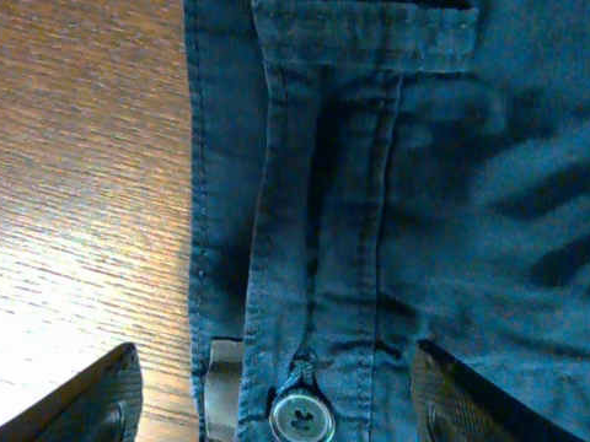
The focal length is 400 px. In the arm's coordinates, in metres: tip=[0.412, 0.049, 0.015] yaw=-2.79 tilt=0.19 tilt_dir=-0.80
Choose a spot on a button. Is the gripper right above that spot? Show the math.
Button: pixel (300, 416)
Spot straight below the gripper: (280, 331)
Offset right in the image ≈ 0.006 m
Offset up in the image ≈ -0.027 m
Image right, in the arm's axes = (cos(yaw), sin(yaw)) = (cos(-2.79), sin(-2.79)) = (-0.939, -0.344)
Image up, in the arm's axes = (-sin(yaw), cos(yaw)) = (0.344, -0.939)
Move = offset right × image right + offset up × image up = 0.006 × (-0.939, -0.344) + (-0.027) × (0.344, -0.939) = (-0.015, 0.023) m
New position = tip + move = (0.412, 0.049) + (-0.015, 0.023) = (0.397, 0.072) m
Length of the move = √((-0.015)² + 0.023²) = 0.027 m
Lined up (within 0.02 m)? 0.027 ≥ 0.02, so no
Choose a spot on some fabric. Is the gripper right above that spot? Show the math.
Fabric: pixel (432, 134)
Spot straight below the gripper: (280, 331)
Offset right in the image ≈ 0.035 m
Offset up in the image ≈ 0.053 m
Image right, in the arm's axes = (cos(yaw), sin(yaw)) = (cos(-2.79), sin(-2.79)) = (-0.939, -0.344)
Image up, in the arm's axes = (-sin(yaw), cos(yaw)) = (0.344, -0.939)
Move = offset right × image right + offset up × image up = 0.035 × (-0.939, -0.344) + 0.053 × (0.344, -0.939) = (-0.015, -0.062) m
New position = tip + move = (0.412, 0.049) + (-0.015, -0.062) = (0.397, -0.013) m
Length of the move = √((-0.015)² + (-0.062)²) = 0.064 m
Lined up (within 0.02 m)? 0.064 ≥ 0.02, so no
